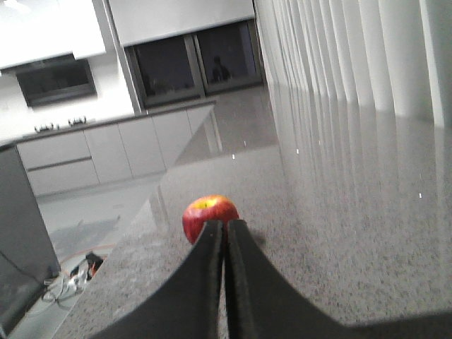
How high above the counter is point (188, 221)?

It's 5.1 centimeters up.

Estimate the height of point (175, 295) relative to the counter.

Its height is 16.8 centimeters.

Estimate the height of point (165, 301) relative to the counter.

It's 16.8 centimeters up.

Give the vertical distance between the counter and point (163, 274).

Its height is 0.0 centimeters.

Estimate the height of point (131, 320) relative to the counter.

Its height is 17.1 centimeters.

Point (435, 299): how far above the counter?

Its height is 0.0 centimeters.

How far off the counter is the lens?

The camera is at 21.1 centimeters.

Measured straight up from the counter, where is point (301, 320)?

Its height is 16.3 centimeters.

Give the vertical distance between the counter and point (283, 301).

Its height is 16.2 centimeters.

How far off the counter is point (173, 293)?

It's 16.7 centimeters up.

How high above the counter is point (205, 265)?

It's 16.5 centimeters up.

